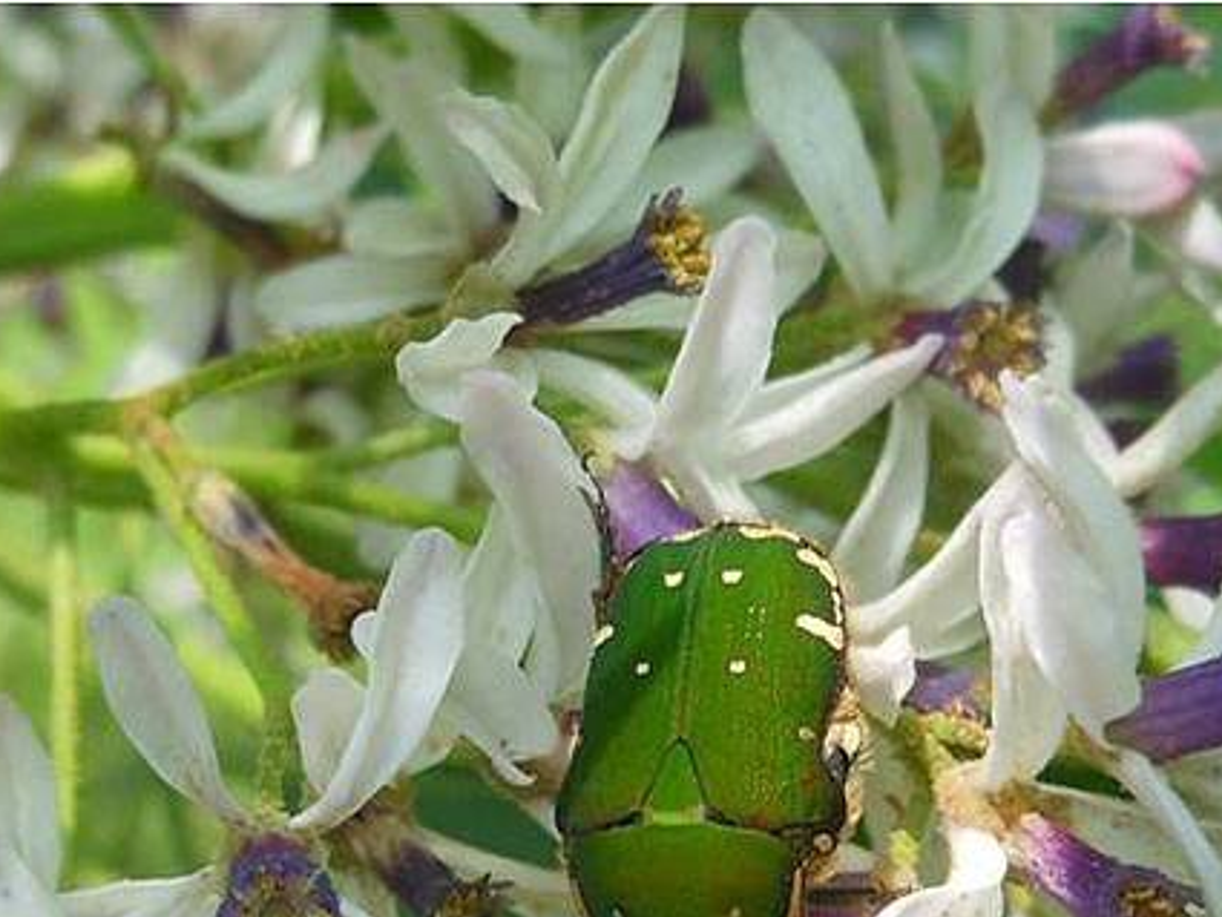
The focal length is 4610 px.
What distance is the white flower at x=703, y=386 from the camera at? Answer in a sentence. I'd estimate 13.7 cm.
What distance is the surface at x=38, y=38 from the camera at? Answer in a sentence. I'd estimate 20.1 cm.
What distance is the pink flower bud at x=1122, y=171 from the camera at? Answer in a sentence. I'd estimate 16.1 cm.
